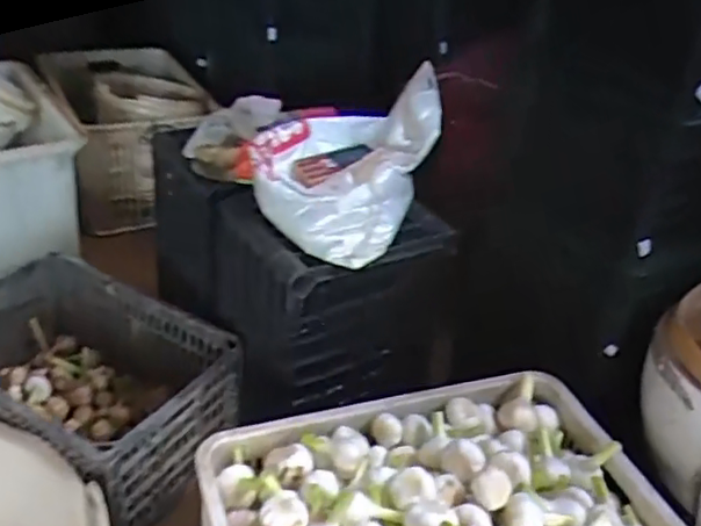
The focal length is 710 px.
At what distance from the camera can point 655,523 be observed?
2.890 ft

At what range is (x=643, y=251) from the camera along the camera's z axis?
3.240ft

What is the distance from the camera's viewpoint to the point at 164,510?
1143 millimetres

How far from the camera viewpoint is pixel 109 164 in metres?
1.89

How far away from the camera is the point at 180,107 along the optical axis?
6.276 feet

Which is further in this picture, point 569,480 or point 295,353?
point 295,353

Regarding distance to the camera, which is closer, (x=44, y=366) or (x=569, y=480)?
(x=569, y=480)

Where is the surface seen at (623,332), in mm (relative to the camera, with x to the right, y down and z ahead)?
(410, 105, 1071)

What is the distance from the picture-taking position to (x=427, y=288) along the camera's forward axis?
1.07 meters

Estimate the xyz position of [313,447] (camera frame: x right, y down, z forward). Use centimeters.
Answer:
(-4.6, 23.2, 89.7)

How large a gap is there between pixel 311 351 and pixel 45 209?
795 millimetres

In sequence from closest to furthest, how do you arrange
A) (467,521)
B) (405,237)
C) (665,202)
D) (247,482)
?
(467,521), (247,482), (665,202), (405,237)

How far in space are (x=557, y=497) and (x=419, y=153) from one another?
0.50 m

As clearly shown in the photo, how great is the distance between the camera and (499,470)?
32.94 inches

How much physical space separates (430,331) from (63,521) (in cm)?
58.5

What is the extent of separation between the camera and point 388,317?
1097 mm

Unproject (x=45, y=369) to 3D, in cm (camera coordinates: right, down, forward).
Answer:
(-54.9, 19.2, 128.5)

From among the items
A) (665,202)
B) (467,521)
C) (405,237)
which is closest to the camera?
(467,521)

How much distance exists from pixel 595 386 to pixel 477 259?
0.932 feet

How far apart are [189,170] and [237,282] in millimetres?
238

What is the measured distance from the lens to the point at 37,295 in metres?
1.44

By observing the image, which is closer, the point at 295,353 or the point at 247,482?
the point at 247,482

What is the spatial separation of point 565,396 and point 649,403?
127 mm
